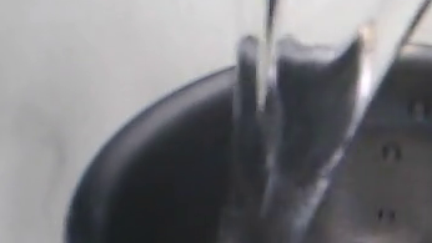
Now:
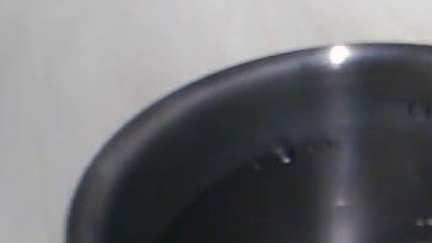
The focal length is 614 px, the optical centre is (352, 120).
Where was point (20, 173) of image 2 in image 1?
[17, 173]
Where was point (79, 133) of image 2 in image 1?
[76, 133]
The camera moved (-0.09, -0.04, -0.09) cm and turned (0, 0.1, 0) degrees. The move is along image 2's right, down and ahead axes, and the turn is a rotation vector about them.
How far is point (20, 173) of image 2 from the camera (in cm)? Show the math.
Same point in image 1: (17, 173)
Lens distortion: small
Without the rotation = (17, 173) rotated by (0, -0.1, 0) degrees = (16, 173)
Shift in x = 16 − 20 = -4 px, too small to triangulate
Estimated depth ≈ 21.3 cm
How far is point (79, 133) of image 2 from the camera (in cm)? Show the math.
Same point in image 1: (76, 133)
Lens distortion: small
Without the rotation = (76, 133) rotated by (0, -0.1, 0) degrees = (75, 133)
Shift in x = 75 − 79 = -4 px, too small to triangulate
Estimated depth ≈ 23.5 cm
